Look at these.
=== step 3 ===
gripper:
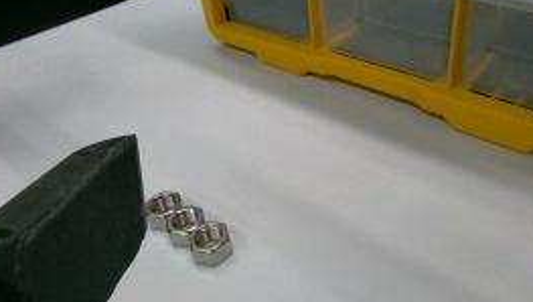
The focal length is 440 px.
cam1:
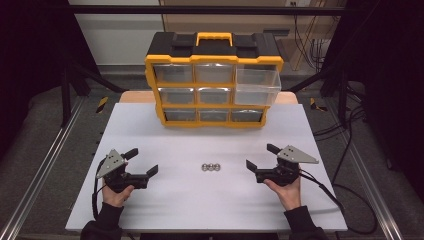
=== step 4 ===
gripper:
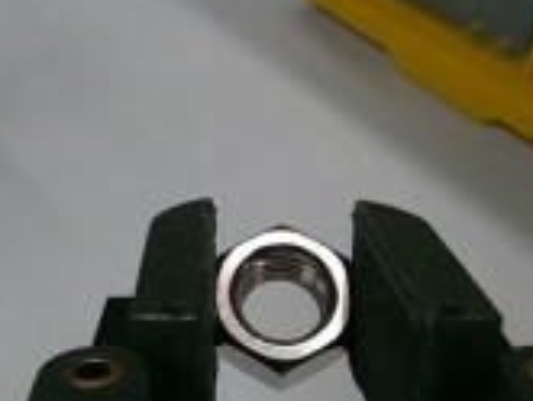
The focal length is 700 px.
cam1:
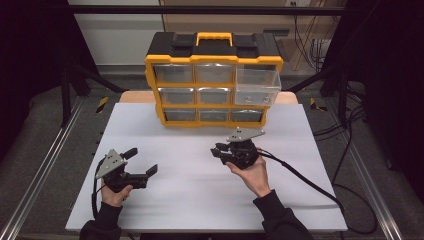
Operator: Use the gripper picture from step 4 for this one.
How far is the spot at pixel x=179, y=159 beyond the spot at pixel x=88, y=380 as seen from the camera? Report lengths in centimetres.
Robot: 23.4 centimetres.
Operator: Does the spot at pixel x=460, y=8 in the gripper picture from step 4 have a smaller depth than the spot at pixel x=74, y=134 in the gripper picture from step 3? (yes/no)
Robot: Yes.
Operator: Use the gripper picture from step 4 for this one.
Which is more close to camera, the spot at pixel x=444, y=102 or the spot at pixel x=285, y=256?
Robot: The spot at pixel x=285, y=256.
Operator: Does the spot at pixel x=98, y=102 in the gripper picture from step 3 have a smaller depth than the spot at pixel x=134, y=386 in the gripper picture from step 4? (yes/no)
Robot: No.
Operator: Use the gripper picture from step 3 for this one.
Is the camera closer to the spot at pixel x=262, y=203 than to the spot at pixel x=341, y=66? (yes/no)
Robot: Yes.
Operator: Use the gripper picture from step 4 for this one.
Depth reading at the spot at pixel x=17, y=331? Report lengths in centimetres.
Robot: 24.6 centimetres.
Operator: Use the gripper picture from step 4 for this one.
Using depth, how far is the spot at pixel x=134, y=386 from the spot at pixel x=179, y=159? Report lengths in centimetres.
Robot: 24.0 centimetres.
